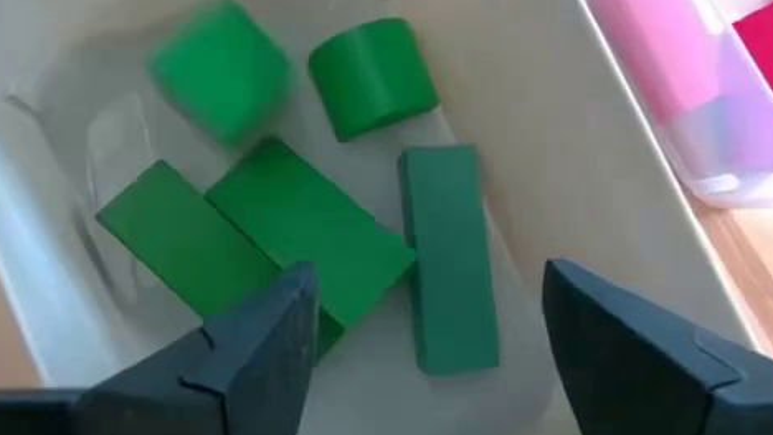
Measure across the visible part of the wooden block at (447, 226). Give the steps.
Physical size ~ 7.2 cm
Edges: (440, 148), (460, 370)
Size in pixels = sqrt((460 - 440)**2 + (370 - 148)**2) = 223 px
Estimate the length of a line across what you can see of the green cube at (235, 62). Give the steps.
Physical size ~ 3.3 cm
Edges: (184, 112), (265, 34)
Size in pixels = sqrt((265 - 184)**2 + (112 - 34)**2) = 112 px
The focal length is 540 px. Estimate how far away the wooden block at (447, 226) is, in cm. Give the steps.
Distance = focal length * physical size / size in pixels = 540 * 7.2 / 223 = 17.4 cm
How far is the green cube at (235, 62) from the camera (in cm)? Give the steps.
Distance = focal length * physical size / size in pixels = 540 * 3.3 / 112 = 15.9 cm
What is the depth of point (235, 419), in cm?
6.2
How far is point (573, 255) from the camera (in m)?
0.163
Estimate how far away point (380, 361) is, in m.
0.179
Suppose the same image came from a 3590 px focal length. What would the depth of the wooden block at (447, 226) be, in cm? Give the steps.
Distance = focal length * physical size / size in pixels = 3590 * 7.2 / 223 = 115.9 cm
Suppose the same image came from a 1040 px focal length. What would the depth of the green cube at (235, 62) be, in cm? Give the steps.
Distance = focal length * physical size / size in pixels = 1040 * 3.3 / 112 = 30.6 cm
